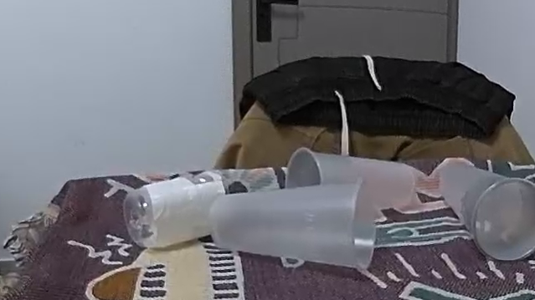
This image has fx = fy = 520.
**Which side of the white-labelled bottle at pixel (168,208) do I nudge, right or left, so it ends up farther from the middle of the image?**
right

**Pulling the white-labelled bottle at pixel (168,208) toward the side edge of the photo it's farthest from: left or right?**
right

